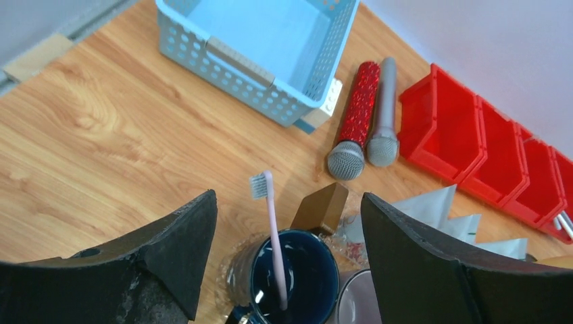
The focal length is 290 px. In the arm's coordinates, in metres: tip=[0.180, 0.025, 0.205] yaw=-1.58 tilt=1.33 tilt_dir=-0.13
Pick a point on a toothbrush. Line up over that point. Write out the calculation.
Toothbrush: at (261, 180)
Where the gripper would land: (206, 246)
Error right in the image ≈ 0.006 m
Error up in the image ≈ 0.030 m
Image right, in the arm's axes = (cos(yaw), sin(yaw)) = (cos(-1.58), sin(-1.58)) = (-0.009, -1.000)
Image up, in the arm's axes = (-sin(yaw), cos(yaw)) = (1.000, -0.009)
Move = error right × image right + error up × image up = 0.006 × (-0.009, -1.000) + 0.030 × (1.000, -0.009) = (0.030, -0.006) m
Target = tip + move = (0.180, 0.025) + (0.030, -0.006) = (0.210, 0.019) m
Distance to move = √(0.030² + (-0.006)²) = 0.031 m
Lined up already (within 0.02 m)? 0.031 ≥ 0.02, so no
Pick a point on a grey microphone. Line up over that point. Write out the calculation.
Grey microphone: at (382, 143)
Where the gripper would land: (206, 246)
Error right in the image ≈ 0.231 m
Error up in the image ≈ 0.162 m
Image right, in the arm's axes = (cos(yaw), sin(yaw)) = (cos(-1.58), sin(-1.58)) = (-0.009, -1.000)
Image up, in the arm's axes = (-sin(yaw), cos(yaw)) = (1.000, -0.009)
Move = error right × image right + error up × image up = 0.231 × (-0.009, -1.000) + 0.162 × (1.000, -0.009) = (0.160, -0.232) m
Target = tip + move = (0.180, 0.025) + (0.160, -0.232) = (0.340, -0.207) m
Distance to move = √(0.160² + (-0.232)²) = 0.282 m
Lined up already (within 0.02 m)? 0.282 ≥ 0.02, so no
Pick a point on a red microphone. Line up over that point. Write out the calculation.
Red microphone: at (346, 154)
Where the gripper would land: (206, 246)
Error right in the image ≈ 0.160 m
Error up in the image ≈ 0.125 m
Image right, in the arm's axes = (cos(yaw), sin(yaw)) = (cos(-1.58), sin(-1.58)) = (-0.009, -1.000)
Image up, in the arm's axes = (-sin(yaw), cos(yaw)) = (1.000, -0.009)
Move = error right × image right + error up × image up = 0.160 × (-0.009, -1.000) + 0.125 × (1.000, -0.009) = (0.124, -0.161) m
Target = tip + move = (0.180, 0.025) + (0.124, -0.161) = (0.304, -0.136) m
Distance to move = √(0.124² + (-0.161)²) = 0.203 m
Lined up already (within 0.02 m)? 0.203 ≥ 0.02, so no
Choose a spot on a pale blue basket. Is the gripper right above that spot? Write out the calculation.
Pale blue basket: at (261, 46)
Where the gripper would land: (206, 246)
Error right in the image ≈ 0.043 m
Error up in the image ≈ 0.297 m
Image right, in the arm's axes = (cos(yaw), sin(yaw)) = (cos(-1.58), sin(-1.58)) = (-0.009, -1.000)
Image up, in the arm's axes = (-sin(yaw), cos(yaw)) = (1.000, -0.009)
Move = error right × image right + error up × image up = 0.043 × (-0.009, -1.000) + 0.297 × (1.000, -0.009) = (0.297, -0.046) m
Target = tip + move = (0.180, 0.025) + (0.297, -0.046) = (0.477, -0.021) m
Distance to move = √(0.297² + (-0.046)²) = 0.301 m
Lined up (within 0.02 m)? 0.301 ≥ 0.02, so no
